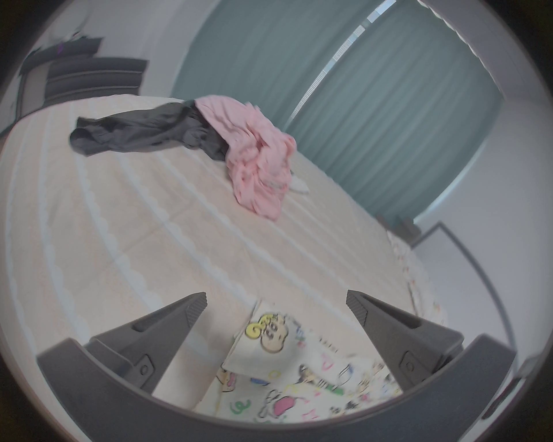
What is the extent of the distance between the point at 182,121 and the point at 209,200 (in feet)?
0.714

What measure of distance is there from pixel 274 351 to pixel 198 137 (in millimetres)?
431

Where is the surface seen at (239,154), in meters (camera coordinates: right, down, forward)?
(-0.073, -0.133, 0.279)

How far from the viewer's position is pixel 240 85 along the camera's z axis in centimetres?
116.2

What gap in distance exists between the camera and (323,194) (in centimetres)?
66.6

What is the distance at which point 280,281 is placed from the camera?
21.7 centimetres

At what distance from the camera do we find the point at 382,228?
3.538 ft

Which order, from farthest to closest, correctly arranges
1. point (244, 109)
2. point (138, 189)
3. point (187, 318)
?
point (244, 109) > point (138, 189) > point (187, 318)

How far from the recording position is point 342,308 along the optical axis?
248mm

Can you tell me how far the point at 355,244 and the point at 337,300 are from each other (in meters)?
0.297

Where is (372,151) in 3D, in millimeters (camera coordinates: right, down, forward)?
(888, -644, 1148)

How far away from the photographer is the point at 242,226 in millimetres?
251

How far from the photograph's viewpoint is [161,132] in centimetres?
23.9

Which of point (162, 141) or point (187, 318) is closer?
point (187, 318)

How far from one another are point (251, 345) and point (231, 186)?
0.282 metres

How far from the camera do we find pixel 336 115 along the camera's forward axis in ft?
3.608

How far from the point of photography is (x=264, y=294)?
7.45 inches

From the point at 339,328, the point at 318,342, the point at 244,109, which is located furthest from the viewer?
the point at 244,109

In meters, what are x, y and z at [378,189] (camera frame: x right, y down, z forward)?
(1.024, -0.320, 1.293)

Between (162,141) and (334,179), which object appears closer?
(162,141)

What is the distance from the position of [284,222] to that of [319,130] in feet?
4.161

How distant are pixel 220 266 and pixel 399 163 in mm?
1664

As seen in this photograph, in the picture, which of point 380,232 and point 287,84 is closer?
point 380,232
